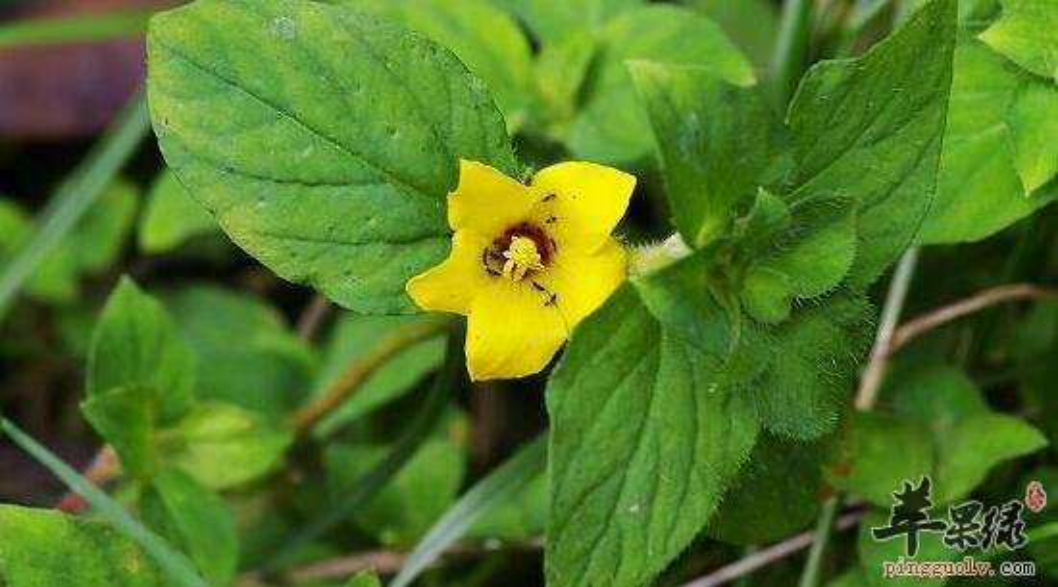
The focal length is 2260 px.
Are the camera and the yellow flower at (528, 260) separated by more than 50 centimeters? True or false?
false
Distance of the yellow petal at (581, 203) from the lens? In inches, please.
It's 7.9 inches away.
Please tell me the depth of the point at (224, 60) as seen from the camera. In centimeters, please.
Depth: 20.3 centimeters.
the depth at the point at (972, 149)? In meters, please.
About 0.223 meters.
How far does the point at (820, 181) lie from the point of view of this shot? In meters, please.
Close to 0.205 meters.
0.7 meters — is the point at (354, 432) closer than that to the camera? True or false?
true
